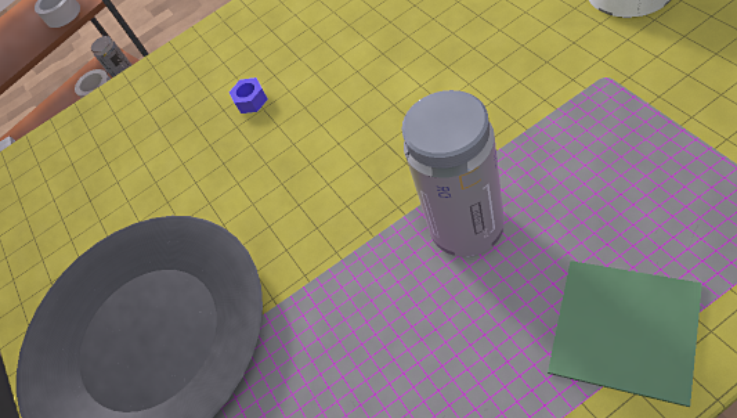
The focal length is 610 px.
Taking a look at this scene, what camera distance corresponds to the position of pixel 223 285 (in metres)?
0.518

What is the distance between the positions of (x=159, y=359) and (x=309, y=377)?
0.433 feet

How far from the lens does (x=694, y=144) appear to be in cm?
49.1

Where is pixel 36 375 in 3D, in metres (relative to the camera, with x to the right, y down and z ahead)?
(-0.278, 0.140, 0.507)

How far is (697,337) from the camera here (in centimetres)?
41.1

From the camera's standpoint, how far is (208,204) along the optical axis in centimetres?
58.5

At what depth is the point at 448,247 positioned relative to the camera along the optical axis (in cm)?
47.4

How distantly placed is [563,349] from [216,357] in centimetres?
26.5

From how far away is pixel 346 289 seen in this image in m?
0.496

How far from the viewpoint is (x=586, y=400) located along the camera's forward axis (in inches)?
15.98

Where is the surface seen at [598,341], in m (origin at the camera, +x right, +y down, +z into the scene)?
(0.159, 0.092, 0.422)

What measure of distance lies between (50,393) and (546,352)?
1.303 feet

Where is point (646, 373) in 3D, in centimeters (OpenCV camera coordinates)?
(18.4, 10.9, 40.3)

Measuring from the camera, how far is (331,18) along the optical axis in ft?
2.260

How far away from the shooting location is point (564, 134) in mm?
526
